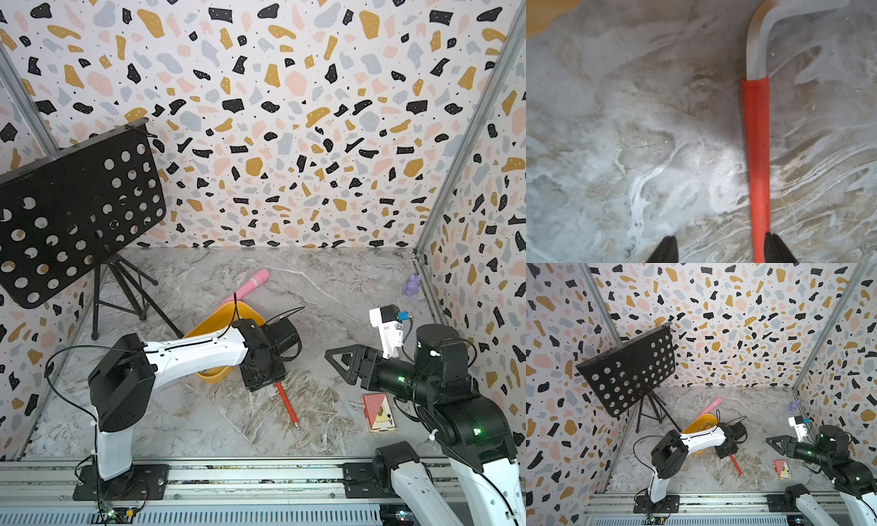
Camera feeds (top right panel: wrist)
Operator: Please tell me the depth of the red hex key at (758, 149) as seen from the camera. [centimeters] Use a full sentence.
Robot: The estimated depth of the red hex key at (758, 149) from the camera is 11.4cm.
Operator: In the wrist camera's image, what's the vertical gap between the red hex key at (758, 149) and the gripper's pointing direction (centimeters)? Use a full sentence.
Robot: Aligning the fingers with the red hex key at (758, 149), as seen in the wrist camera, takes a vertical move of 2.9cm up.
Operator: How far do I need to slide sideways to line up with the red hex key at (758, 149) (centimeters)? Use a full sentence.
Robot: The side offset from the fingertips to the red hex key at (758, 149) works out to 2.1cm to the right.
